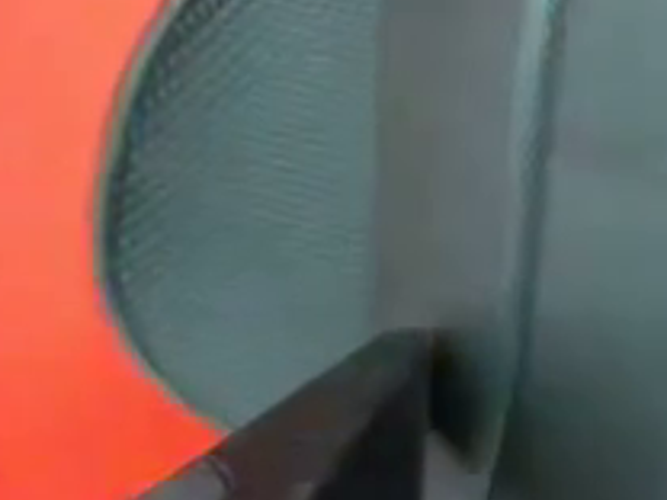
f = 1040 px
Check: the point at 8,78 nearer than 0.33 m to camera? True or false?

true

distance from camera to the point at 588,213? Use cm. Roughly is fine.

9 cm

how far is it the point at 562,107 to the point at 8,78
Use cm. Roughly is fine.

15 cm

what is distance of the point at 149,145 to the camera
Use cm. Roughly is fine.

15 cm

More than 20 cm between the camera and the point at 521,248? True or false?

false

